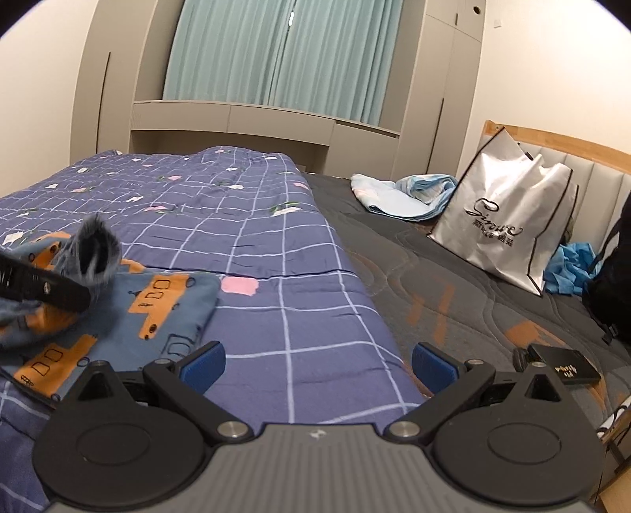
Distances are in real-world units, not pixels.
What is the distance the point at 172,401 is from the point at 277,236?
1.185ft

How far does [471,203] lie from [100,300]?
696mm

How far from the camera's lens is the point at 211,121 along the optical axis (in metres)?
1.57

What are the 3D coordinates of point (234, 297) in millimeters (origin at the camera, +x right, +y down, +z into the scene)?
(-80, 23, 271)

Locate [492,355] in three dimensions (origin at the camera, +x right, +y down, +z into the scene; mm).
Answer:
(218, 103, 312)

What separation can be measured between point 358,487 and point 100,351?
0.20m

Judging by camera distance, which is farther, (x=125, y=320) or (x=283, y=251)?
(x=283, y=251)

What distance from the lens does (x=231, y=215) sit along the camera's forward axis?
0.49 m

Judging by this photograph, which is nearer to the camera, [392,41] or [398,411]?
[398,411]

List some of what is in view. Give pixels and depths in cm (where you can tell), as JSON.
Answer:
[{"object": "headboard", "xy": [599, 173]}, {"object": "silver bag", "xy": [508, 220], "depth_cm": 52.7}]

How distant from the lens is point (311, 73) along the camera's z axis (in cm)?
187.5

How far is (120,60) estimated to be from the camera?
3.923 feet

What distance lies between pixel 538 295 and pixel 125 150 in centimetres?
221.5

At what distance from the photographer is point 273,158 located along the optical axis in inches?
44.65

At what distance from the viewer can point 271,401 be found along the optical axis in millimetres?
162

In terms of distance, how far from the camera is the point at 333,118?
169.7cm

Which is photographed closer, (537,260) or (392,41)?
(537,260)

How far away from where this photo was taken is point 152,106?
143.0 centimetres
